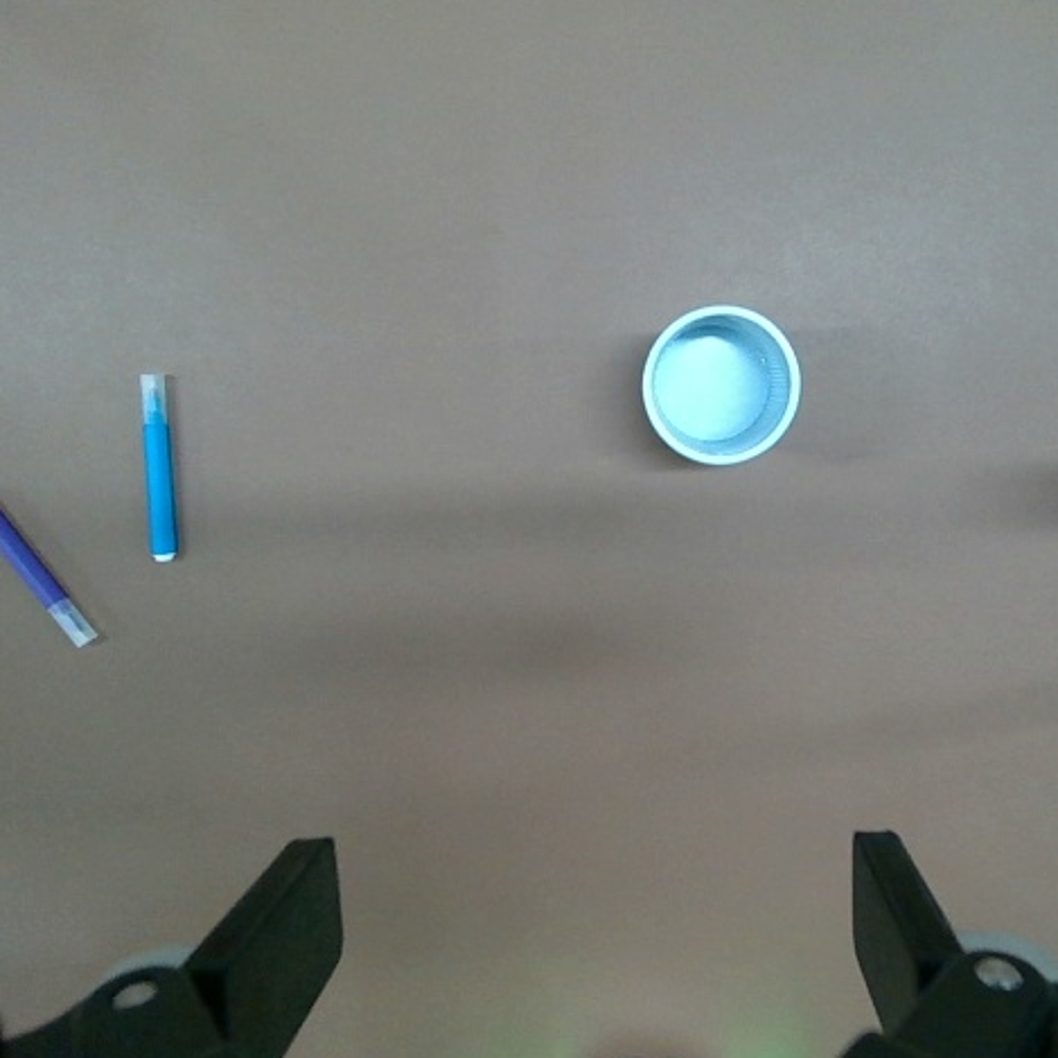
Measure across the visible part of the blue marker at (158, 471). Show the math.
Actual span ≈ 13.0 cm
Edge pixels: (153, 374), (164, 559)
Apparent span = √((164 − 153)² + (559 − 374)²) = 185 px
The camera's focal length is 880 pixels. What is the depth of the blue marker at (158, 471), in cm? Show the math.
Distance = focal length × actual span / apparent span = 880 × 13.0 / 185 = 61.8 cm
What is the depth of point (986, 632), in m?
0.615
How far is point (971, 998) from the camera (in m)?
0.100
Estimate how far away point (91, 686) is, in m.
0.650
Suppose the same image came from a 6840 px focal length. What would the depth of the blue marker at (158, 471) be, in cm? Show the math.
Distance = focal length × actual span / apparent span = 6840 × 13.0 / 185 = 480.6 cm
